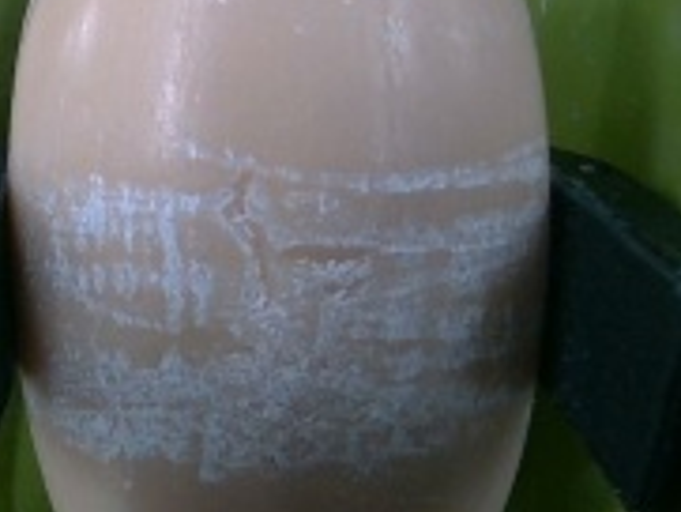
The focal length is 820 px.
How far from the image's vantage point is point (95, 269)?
0.221 feet

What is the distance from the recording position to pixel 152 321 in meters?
0.068

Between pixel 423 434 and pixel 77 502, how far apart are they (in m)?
0.033

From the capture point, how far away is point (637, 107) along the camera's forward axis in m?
0.103

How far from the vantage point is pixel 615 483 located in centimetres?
7.8

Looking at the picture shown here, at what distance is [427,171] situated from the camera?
6.9 cm

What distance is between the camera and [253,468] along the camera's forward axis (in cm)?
7.3

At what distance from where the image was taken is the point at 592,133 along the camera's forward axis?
0.109 meters

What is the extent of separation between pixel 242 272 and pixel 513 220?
0.081 ft

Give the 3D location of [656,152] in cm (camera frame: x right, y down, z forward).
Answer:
(3.5, -1.2, 10.0)

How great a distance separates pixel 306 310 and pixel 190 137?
17 mm

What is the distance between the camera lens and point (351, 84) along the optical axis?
6.6 centimetres

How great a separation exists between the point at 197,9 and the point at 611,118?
2.37 inches

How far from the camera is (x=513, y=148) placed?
7.5 centimetres

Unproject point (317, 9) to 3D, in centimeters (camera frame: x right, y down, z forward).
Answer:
(-0.2, -2.0, 6.5)

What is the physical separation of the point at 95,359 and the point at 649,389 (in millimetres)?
46

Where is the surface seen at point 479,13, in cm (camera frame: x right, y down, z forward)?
(1.2, -2.1, 7.2)
